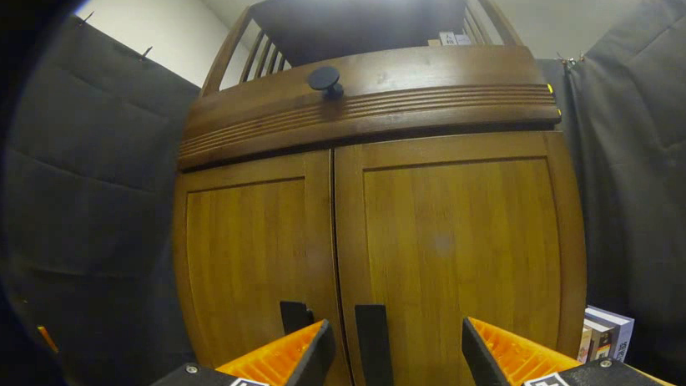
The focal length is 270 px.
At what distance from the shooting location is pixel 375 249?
0.274 metres

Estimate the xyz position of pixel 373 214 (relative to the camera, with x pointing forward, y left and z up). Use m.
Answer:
(0.284, -0.032, -0.026)

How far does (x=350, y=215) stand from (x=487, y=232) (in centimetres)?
14.7

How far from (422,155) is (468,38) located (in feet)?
1.806

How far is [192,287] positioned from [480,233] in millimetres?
401

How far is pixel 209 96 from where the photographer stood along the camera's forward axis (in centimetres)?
40.8

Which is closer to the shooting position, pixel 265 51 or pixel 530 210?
pixel 530 210

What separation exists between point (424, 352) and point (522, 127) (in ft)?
1.049

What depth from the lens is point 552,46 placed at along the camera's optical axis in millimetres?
879

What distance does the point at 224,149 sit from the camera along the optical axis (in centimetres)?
35.6

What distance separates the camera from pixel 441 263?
0.821 feet

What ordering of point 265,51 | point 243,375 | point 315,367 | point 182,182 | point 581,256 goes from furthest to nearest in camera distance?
point 265,51 → point 182,182 → point 581,256 → point 315,367 → point 243,375

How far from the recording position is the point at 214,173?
1.178ft

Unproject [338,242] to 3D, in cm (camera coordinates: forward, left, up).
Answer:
(28.8, 0.6, -6.1)

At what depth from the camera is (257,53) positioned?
645mm

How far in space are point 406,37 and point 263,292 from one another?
0.810 m

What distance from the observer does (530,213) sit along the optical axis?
9.06 inches

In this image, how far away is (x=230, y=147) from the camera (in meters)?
0.353

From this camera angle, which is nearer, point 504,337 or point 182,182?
point 504,337

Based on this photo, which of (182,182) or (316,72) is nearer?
(316,72)

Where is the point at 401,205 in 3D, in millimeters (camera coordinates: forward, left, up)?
(277, -62, -14)

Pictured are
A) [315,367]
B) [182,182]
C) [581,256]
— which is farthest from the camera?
[182,182]

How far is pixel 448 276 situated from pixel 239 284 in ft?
0.846
